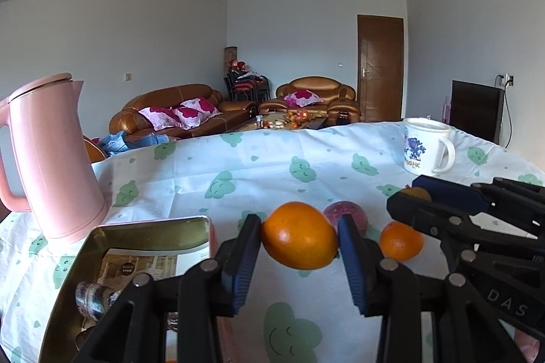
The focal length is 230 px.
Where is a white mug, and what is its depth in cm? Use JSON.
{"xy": [425, 142], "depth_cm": 37.7}
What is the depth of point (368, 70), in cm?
394.4
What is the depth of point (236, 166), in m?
0.40
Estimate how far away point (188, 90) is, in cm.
298.5
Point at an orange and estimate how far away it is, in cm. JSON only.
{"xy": [298, 237], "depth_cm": 10.4}
